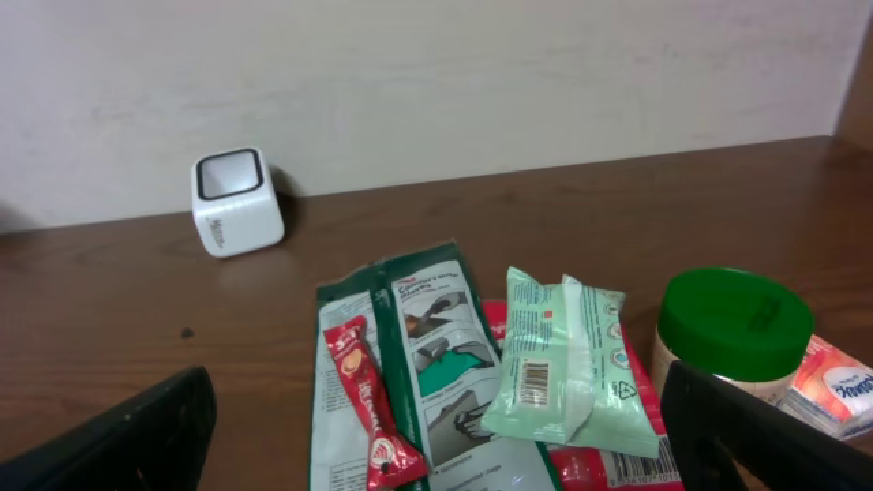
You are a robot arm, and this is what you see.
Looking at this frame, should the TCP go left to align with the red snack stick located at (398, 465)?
yes
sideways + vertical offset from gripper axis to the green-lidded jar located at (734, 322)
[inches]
right: 5.9 in; down: 2.2 in
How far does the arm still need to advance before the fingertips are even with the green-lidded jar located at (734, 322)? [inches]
~4.5 in
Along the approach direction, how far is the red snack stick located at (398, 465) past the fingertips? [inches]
~3.5 in
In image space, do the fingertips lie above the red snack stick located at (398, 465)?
yes
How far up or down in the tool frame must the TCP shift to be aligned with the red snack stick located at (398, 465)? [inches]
down: 5.1 in
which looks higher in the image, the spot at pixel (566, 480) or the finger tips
the finger tips
